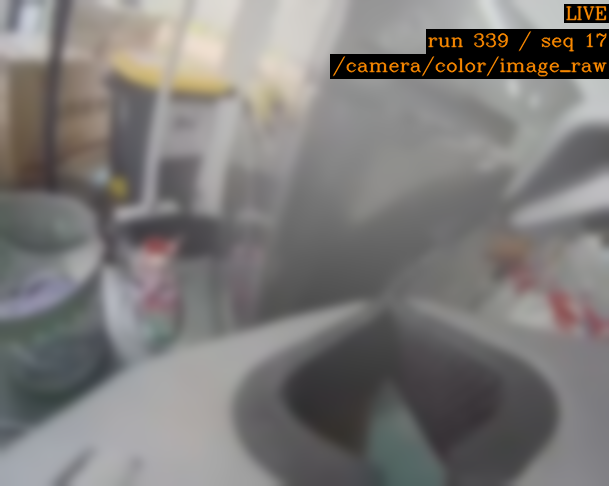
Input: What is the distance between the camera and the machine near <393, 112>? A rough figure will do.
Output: 0.16 m
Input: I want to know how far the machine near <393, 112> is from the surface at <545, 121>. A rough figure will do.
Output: 0.21 m
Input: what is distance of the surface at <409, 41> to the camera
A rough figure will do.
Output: 0.13 m
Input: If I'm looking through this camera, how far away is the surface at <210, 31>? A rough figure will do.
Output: 1.09 m
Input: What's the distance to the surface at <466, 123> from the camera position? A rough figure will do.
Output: 0.18 m
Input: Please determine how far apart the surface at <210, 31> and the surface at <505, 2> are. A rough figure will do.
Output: 1.44 m
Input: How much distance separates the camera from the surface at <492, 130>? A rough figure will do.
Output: 0.19 m
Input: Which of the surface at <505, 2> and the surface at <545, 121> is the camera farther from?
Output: the surface at <545, 121>
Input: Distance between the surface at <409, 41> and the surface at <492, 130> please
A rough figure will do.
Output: 0.12 m
